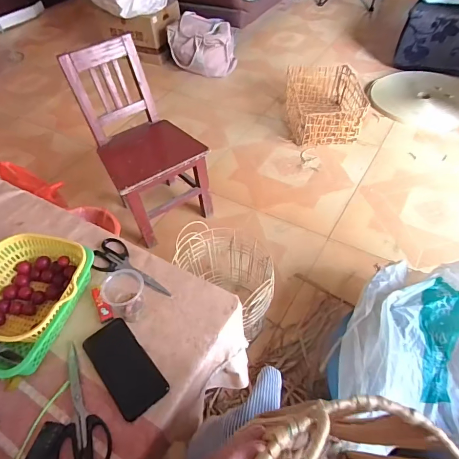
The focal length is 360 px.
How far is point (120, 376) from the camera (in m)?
0.59
